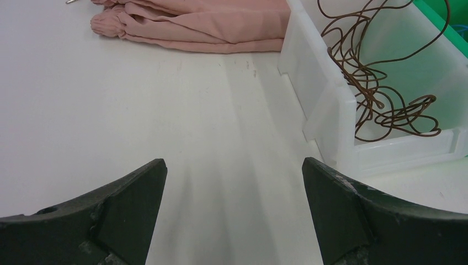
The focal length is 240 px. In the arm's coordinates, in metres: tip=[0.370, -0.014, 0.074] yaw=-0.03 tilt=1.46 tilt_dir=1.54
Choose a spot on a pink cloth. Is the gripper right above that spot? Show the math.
Pink cloth: at (203, 26)
Spot straight below the gripper: (234, 195)
Gap right in the picture ≈ -0.036 m
Gap up in the picture ≈ 0.185 m
Picture right, in the arm's axes = (cos(yaw), sin(yaw)) = (cos(-0.03), sin(-0.03)) = (1.000, -0.030)
Picture up, in the arm's axes = (-sin(yaw), cos(yaw)) = (0.030, 1.000)
Move = gap right * picture right + gap up * picture up = -0.036 * (1.000, -0.030) + 0.185 * (0.030, 1.000) = (-0.030, 0.186) m
Target = tip + move = (0.370, -0.014) + (-0.030, 0.186) = (0.340, 0.172) m
Length of the move = sqrt((-0.030)^2 + 0.186^2) = 0.188 m
Lined up (within 0.02 m)? 0.188 >= 0.02, so no
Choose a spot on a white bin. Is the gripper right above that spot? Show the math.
White bin: at (431, 74)
Spot straight below the gripper: (234, 195)
Gap right in the picture ≈ 0.174 m
Gap up in the picture ≈ 0.091 m
Picture right, in the arm's axes = (cos(yaw), sin(yaw)) = (cos(-0.03), sin(-0.03)) = (1.000, -0.030)
Picture up, in the arm's axes = (-sin(yaw), cos(yaw)) = (0.030, 1.000)
Move = gap right * picture right + gap up * picture up = 0.174 * (1.000, -0.030) + 0.091 * (0.030, 1.000) = (0.177, 0.086) m
Target = tip + move = (0.370, -0.014) + (0.177, 0.086) = (0.547, 0.072) m
Length of the move = sqrt(0.177^2 + 0.086^2) = 0.197 m
Lined up (within 0.02 m)? 0.197 >= 0.02, so no
